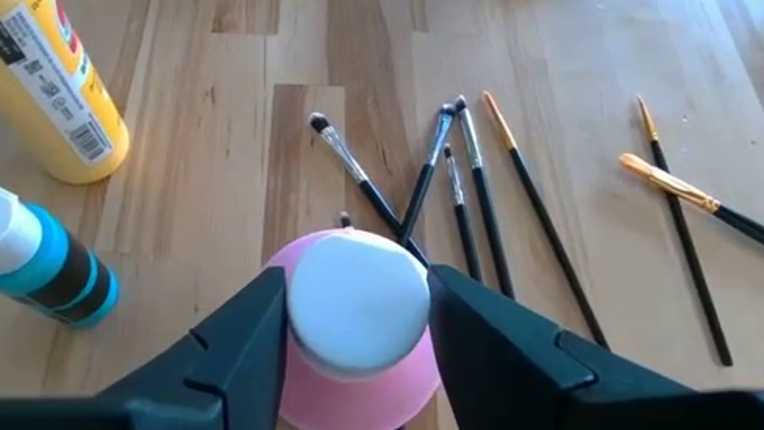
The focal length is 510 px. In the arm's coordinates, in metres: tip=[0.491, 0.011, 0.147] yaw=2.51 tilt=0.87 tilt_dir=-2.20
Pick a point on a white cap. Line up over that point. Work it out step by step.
White cap: at (346, 305)
Where the gripper would land: (367, 283)
Offset right in the image ≈ -0.006 m
Offset up in the image ≈ -0.009 m
Image right, in the arm's axes = (cos(yaw), sin(yaw)) = (cos(2.51), sin(2.51)) = (-0.807, 0.590)
Image up, in the arm's axes = (-sin(yaw), cos(yaw)) = (-0.590, -0.807)
Move = offset right × image right + offset up × image up = -0.006 × (-0.807, 0.590) + (-0.009) × (-0.590, -0.807) = (0.010, 0.004) m
New position = tip + move = (0.491, 0.011) + (0.010, 0.004) = (0.501, 0.015) m
Length of the move = √(0.010² + 0.004²) = 0.011 m
Lined up before moving (within 0.02 m)? 0.011 < 0.02, so yes
